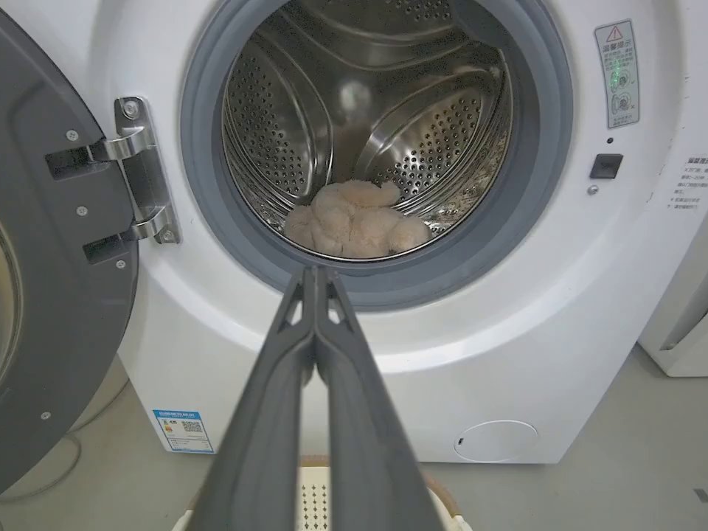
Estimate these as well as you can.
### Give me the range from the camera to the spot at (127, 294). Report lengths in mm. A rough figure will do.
314

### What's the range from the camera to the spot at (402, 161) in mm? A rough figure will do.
706

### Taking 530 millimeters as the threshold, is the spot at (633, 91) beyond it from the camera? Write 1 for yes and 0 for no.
0

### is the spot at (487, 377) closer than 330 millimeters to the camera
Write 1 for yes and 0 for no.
0

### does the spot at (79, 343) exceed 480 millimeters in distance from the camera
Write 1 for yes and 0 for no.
0

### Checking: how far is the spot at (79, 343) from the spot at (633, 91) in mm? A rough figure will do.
518

